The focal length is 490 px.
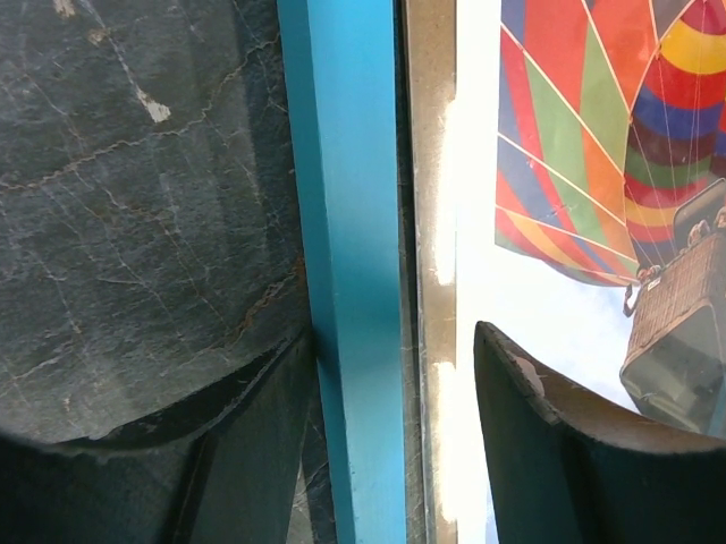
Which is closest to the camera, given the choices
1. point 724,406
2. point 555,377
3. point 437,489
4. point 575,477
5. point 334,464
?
point 575,477

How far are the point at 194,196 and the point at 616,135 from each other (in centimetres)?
15.1

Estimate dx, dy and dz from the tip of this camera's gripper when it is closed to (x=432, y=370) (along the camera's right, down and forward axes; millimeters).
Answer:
(16, 16, 25)

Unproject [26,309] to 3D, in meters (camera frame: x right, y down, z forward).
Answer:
(-0.077, 0.009, 0.118)

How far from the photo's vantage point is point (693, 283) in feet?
0.775

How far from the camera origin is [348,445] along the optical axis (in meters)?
0.151

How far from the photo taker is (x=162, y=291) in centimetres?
13.0

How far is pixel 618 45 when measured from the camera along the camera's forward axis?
0.165m

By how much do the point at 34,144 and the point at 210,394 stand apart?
0.066 meters

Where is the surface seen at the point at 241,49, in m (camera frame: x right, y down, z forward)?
(-0.029, -0.053, 0.119)

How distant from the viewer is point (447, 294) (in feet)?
0.538

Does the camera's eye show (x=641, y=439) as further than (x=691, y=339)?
No

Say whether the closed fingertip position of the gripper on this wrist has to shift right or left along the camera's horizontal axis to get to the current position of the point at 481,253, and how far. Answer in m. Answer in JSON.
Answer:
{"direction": "right", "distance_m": 0.032}

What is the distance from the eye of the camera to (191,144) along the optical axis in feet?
0.398

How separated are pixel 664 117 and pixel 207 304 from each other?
0.606ft

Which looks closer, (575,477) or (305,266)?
(575,477)

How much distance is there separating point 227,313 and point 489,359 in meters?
0.073

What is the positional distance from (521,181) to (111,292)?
127 millimetres

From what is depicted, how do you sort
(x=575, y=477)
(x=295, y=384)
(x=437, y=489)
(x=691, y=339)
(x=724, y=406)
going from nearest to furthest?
(x=575, y=477) < (x=295, y=384) < (x=437, y=489) < (x=691, y=339) < (x=724, y=406)

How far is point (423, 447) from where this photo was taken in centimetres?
18.7

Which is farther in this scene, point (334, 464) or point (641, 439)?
point (334, 464)

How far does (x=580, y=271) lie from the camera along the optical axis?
192 millimetres

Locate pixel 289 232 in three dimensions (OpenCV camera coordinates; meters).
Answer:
(-0.020, -0.011, 0.140)

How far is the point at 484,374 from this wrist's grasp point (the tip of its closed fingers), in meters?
0.034

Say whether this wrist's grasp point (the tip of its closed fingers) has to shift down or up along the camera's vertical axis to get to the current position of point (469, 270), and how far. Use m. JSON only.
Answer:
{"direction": "up", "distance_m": 0.020}

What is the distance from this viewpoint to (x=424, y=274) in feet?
0.514

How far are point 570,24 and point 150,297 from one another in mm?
150
